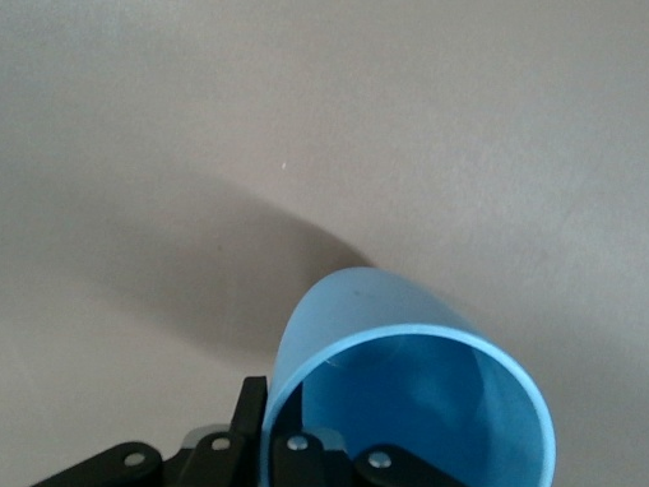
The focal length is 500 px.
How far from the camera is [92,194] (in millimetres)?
206

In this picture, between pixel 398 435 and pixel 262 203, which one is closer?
pixel 398 435

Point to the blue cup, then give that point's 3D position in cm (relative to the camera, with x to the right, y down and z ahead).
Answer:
(413, 420), at (3.4, 6.7, 18.9)

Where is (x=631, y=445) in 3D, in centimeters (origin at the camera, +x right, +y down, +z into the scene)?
(14.9, 9.8, 24.6)

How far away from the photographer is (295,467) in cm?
11.0

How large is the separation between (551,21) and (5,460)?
12.43 inches

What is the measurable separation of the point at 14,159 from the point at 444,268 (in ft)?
0.62

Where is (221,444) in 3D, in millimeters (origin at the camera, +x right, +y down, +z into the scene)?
(-25, 49, 119)

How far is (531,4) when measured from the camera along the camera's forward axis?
0.649 ft

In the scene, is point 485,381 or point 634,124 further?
point 634,124

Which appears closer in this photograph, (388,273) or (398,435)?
(398,435)

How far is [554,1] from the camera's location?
0.649ft

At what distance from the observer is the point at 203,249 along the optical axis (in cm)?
21.4

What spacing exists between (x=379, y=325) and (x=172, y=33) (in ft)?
0.48

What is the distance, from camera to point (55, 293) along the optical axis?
0.706 ft

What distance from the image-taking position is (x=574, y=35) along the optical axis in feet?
0.66

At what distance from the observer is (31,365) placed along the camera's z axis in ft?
0.73

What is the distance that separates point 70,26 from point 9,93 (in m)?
0.04
